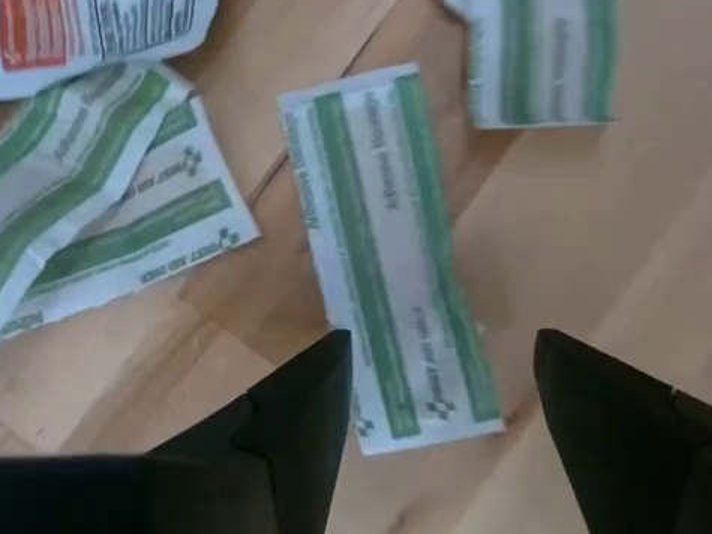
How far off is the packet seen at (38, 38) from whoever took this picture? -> ~11.7 cm
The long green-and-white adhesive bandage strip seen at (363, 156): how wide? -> ~3.3 cm
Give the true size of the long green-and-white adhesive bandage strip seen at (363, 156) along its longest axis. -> ~9.2 cm
